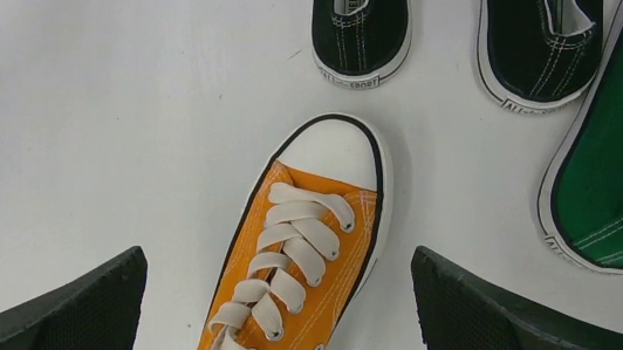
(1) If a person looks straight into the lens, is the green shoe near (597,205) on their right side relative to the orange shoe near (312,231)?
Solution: no
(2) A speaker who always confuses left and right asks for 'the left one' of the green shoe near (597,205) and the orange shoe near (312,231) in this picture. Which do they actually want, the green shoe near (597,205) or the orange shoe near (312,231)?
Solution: the green shoe
